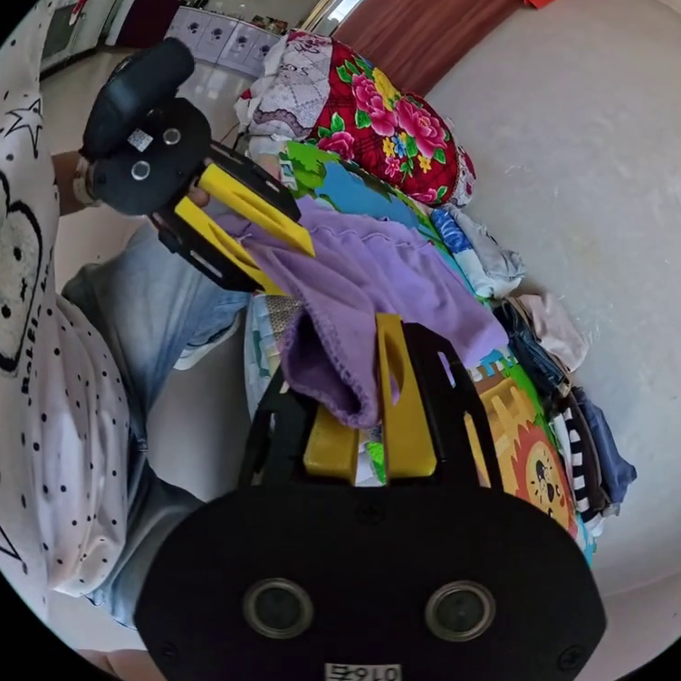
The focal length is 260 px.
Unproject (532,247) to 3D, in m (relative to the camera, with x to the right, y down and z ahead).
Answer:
(0.897, -0.423, 0.935)

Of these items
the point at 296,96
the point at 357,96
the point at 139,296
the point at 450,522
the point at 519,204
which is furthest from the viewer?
the point at 519,204

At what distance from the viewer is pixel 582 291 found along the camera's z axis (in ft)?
2.557

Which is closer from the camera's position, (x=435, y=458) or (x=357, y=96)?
(x=435, y=458)

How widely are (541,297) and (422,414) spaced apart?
1.087m

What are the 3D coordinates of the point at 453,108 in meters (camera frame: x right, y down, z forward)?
(0.677, -1.441, 1.073)

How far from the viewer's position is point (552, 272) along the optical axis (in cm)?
87.8

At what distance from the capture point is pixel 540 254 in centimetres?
91.2

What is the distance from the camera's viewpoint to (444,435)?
0.066 m

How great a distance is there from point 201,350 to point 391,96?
1266mm

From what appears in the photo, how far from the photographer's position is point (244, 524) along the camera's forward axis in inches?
1.83

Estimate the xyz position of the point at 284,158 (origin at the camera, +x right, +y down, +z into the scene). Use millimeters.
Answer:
(-151, -449, 536)

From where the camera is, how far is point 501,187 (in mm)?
990

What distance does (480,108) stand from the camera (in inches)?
37.35

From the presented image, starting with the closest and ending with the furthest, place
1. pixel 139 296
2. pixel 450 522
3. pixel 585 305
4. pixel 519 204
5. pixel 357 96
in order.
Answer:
1. pixel 450 522
2. pixel 139 296
3. pixel 357 96
4. pixel 585 305
5. pixel 519 204

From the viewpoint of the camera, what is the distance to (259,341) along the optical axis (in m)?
0.389

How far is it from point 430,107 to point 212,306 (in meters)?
1.372

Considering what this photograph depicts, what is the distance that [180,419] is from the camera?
30.73 inches

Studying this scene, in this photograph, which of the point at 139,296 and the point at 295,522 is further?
the point at 139,296

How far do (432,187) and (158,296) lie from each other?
1066 mm

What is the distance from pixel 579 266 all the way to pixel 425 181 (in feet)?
2.588

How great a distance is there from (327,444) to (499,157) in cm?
156.3

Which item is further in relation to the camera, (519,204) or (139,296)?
(519,204)
